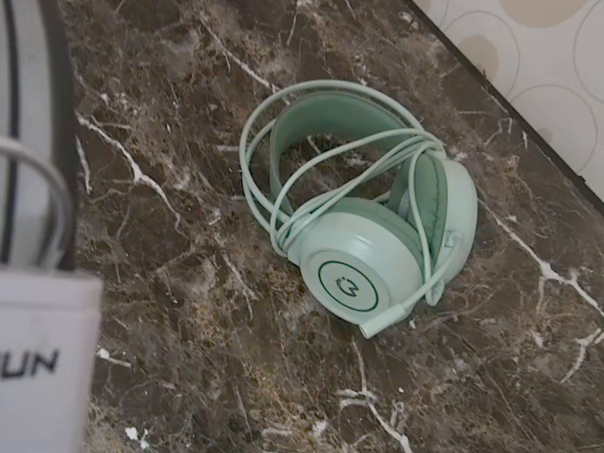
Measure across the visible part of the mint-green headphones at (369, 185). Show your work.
Real size: about 15.2 cm
Endpoints: (288, 256), (429, 133)
Apparent size = sqrt((429 - 288)^2 + (256 - 133)^2) = 187 px
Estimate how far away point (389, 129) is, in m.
0.428
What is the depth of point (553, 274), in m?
0.447
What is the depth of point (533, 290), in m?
0.439
